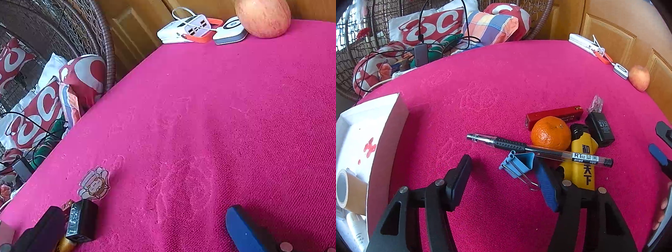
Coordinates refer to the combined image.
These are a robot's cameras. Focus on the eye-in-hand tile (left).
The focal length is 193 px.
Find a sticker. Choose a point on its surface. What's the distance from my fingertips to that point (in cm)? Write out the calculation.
Where the fingertips would meet: pixel (146, 203), depth ~ 12.9 cm
Sticker: pixel (94, 183), depth ~ 20.7 cm
Forward = object depth - fingertip depth = 20.7 - 12.9 = 7.8 cm
Right of the fingertips ~ -5.7 cm
Down from the fingertips ~ 0.0 cm
Distance = sqrt(forward**2 + right**2 + down**2) = sqrt(7.8**2 + (-5.7)**2 + 0.0**2) = 9.7 cm
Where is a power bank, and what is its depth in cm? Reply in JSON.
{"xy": [184, 28], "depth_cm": 33.2}
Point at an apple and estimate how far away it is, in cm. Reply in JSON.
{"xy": [262, 9], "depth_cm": 15.8}
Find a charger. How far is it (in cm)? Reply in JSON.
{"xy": [82, 222], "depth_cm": 17.7}
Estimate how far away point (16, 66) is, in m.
0.774
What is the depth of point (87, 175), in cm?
21.2
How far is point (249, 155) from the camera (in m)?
0.130
